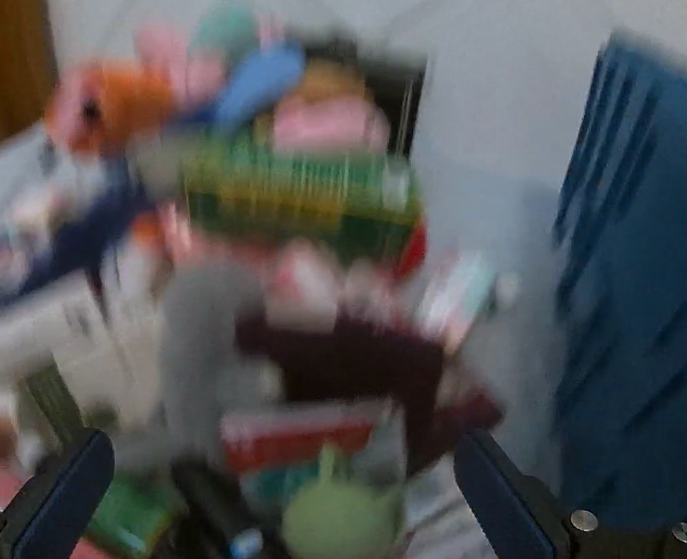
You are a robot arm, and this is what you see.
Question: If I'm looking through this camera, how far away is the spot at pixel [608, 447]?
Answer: 16.1 cm

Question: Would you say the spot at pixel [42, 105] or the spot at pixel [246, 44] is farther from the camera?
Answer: The spot at pixel [42, 105]

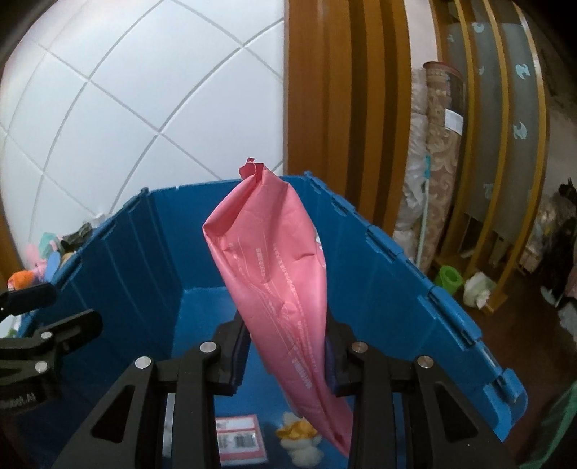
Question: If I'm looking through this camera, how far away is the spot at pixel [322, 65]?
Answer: 53.0 cm

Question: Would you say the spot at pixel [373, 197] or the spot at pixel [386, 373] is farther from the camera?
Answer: The spot at pixel [373, 197]

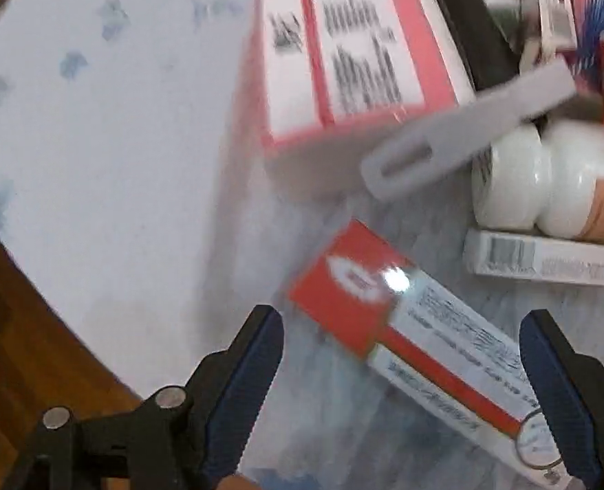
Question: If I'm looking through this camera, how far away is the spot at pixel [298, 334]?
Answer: 18.0 cm

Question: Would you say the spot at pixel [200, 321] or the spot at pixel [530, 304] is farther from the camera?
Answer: The spot at pixel [200, 321]

